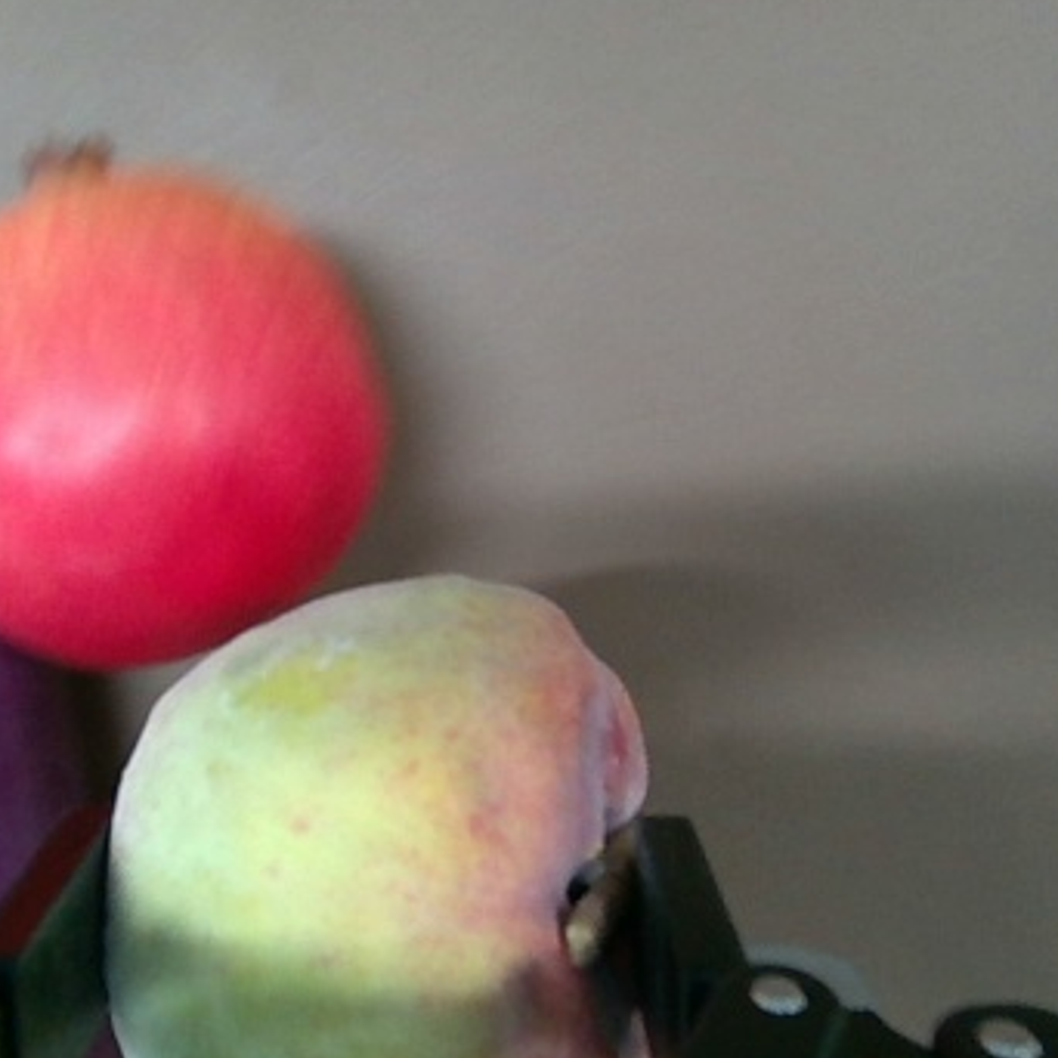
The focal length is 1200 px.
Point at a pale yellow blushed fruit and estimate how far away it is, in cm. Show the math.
Position in the image: (366, 802)
Opposite edges: (112, 870), (573, 870)
Apparent span = 573 - 112 = 461 px
Actual span: about 5.3 cm
Depth = focal length * actual span / apparent span = 1200 * 5.3 / 461 = 13.8 cm
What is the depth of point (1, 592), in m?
0.168
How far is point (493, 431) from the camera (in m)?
0.228
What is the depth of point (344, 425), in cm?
17.2
